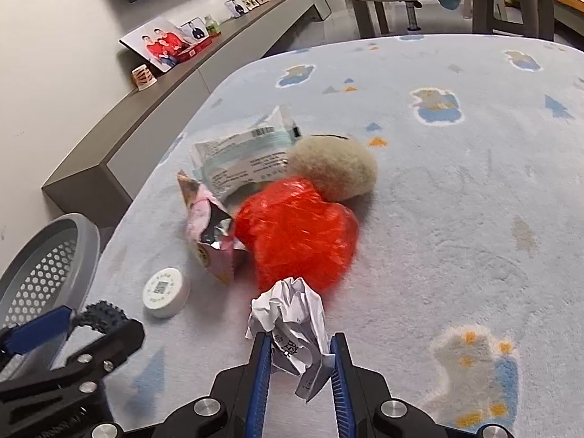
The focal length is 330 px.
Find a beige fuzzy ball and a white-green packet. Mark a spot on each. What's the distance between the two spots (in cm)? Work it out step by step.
Beige fuzzy ball: at (335, 165), depth: about 20.2 cm
White-green packet: at (243, 154), depth: about 26.9 cm
Offset across the image: about 7.7 cm
Depth offset = 26.9 - 20.2 = 6.7 cm
Straight-line distance = sqrt(offset across the image^2 + depth offset^2) = sqrt(7.7^2 + 6.7^2) = 10.2 cm
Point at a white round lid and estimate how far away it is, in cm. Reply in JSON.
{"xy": [165, 292], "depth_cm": 23.4}
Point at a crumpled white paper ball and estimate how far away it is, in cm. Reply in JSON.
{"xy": [292, 327], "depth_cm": 12.0}
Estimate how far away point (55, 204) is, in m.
0.789
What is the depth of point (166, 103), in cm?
82.4
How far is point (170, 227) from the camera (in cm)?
29.9
